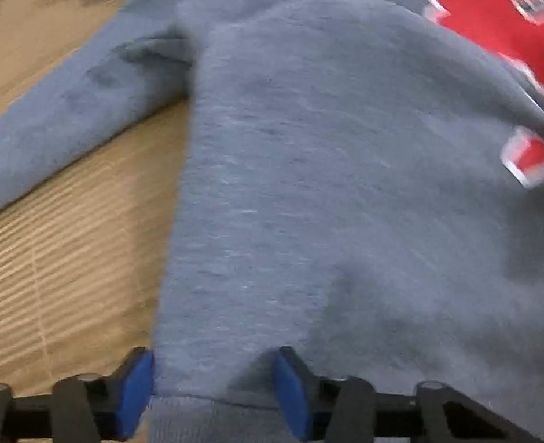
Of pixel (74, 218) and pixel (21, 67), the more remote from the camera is pixel (21, 67).
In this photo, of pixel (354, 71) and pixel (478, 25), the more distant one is pixel (478, 25).
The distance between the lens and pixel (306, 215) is 14.5 centimeters.
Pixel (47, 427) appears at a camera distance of 7.6 centimeters.
